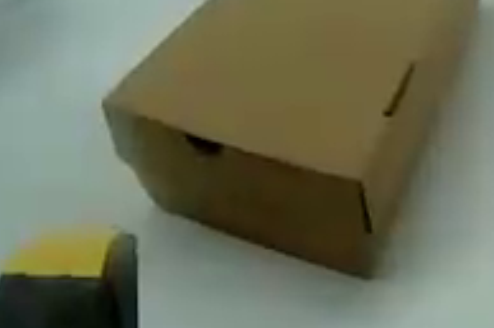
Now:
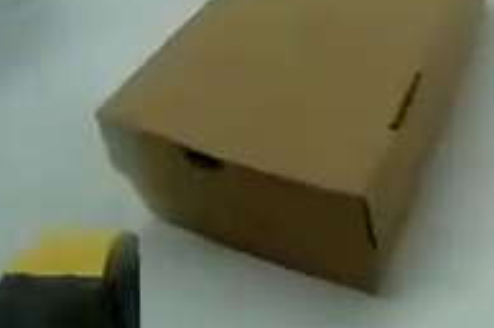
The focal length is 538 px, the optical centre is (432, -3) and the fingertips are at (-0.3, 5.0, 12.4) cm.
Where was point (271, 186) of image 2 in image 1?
[269, 170]
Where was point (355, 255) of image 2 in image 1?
[350, 241]
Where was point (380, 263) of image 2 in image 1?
[375, 249]
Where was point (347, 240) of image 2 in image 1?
[344, 228]
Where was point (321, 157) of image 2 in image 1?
[319, 142]
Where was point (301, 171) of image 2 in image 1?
[299, 155]
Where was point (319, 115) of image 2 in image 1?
[318, 103]
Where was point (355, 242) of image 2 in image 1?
[351, 230]
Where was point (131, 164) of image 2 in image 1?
[132, 149]
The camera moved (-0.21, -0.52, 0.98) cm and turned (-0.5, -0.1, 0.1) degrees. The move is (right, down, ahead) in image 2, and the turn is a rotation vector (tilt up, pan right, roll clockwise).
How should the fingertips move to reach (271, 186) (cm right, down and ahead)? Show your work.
Same point in image 1: (269, 170)
Lens distortion: too large to triangulate
Estimated depth ~ 21.6 cm
Right of the camera ~ -7.0 cm
Down from the camera ~ 8.2 cm
From the fingertips = (right, down, depth) - fingertips = (-7.0, 8.2, 21.6) - (-0.3, 5.0, 12.4) = (-6.7, 3.2, 9.2) cm
Between the fingers? no
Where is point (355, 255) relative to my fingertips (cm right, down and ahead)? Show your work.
Same point in image 1: (350, 241)
Lens distortion: too large to triangulate
Estimated depth ~ 22.8 cm
Right of the camera ~ -3.6 cm
Down from the camera ~ 12.0 cm
From the fingertips = (right, down, depth) - fingertips = (-3.6, 12.0, 22.8) - (-0.3, 5.0, 12.4) = (-3.3, 7.0, 10.4) cm
Between the fingers? no
